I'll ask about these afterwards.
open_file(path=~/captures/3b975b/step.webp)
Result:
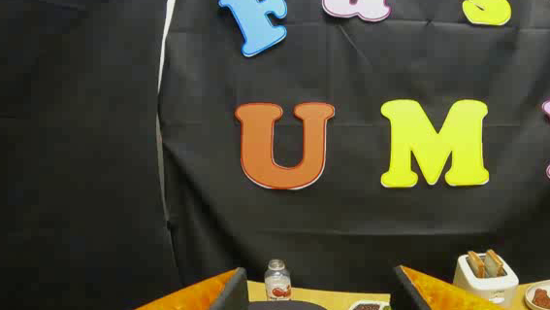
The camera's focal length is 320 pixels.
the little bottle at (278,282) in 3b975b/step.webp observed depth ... 0.655 meters
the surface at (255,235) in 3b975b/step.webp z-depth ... 0.969 meters
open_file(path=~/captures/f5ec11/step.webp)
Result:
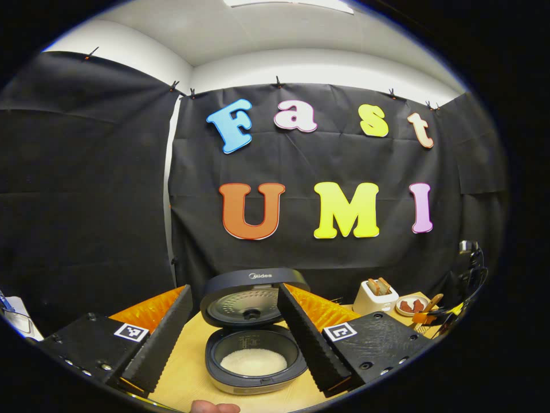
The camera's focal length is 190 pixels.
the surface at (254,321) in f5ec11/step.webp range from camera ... 0.355 meters
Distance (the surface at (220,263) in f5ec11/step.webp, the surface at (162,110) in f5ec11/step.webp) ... 1.000 meters
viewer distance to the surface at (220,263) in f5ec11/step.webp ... 0.836 meters
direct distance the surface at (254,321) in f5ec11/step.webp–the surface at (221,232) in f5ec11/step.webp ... 0.573 meters
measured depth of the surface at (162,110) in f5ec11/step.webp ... 0.730 meters
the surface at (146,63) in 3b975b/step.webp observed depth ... 0.951 meters
